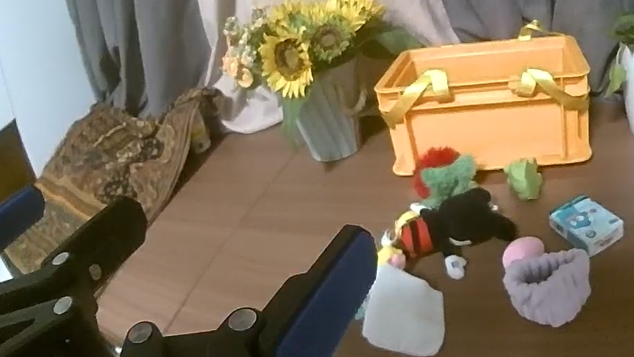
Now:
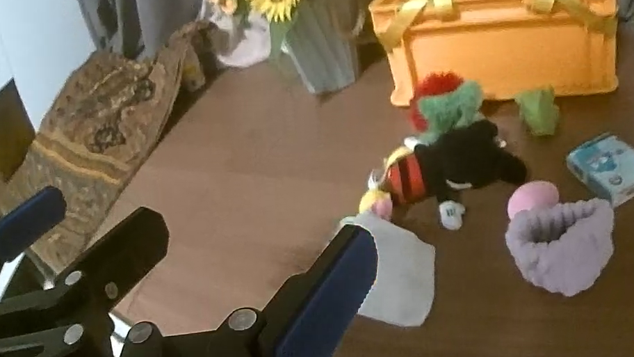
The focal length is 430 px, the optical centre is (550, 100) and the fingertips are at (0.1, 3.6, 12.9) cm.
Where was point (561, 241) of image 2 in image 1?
[549, 281]
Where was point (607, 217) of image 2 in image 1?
[584, 263]
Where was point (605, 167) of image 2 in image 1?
[581, 224]
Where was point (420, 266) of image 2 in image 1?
[432, 307]
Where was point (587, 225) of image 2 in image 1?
[568, 269]
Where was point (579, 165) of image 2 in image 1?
[560, 223]
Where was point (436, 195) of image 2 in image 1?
[442, 250]
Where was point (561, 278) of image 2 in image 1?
[550, 311]
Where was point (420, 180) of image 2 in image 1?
[428, 238]
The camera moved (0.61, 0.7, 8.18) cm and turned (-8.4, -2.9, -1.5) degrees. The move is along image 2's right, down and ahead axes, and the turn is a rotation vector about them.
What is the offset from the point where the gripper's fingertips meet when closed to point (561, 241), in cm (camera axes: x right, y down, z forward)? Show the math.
Match in image 1: (549, 281)
Lens distortion: too large to triangulate
Estimated depth ≈ 28.6 cm
Right of the camera ≈ 0.8 cm
Down from the camera ≈ 9.8 cm
Offset = (right, down, depth) − fingertips = (0.8, 9.8, 28.6) − (0.1, 3.6, 12.9) = (0.7, 6.2, 15.7) cm
If I closed now, would that point be between the fingertips? no
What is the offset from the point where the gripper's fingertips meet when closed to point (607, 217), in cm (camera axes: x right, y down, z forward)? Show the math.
Match in image 1: (584, 263)
Lens distortion: too large to triangulate
Estimated depth ≈ 30.6 cm
Right of the camera ≈ 4.2 cm
Down from the camera ≈ 8.6 cm
Offset = (right, down, depth) − fingertips = (4.2, 8.6, 30.6) − (0.1, 3.6, 12.9) = (4.1, 5.0, 17.7) cm
If I closed now, would that point be between the fingertips? no
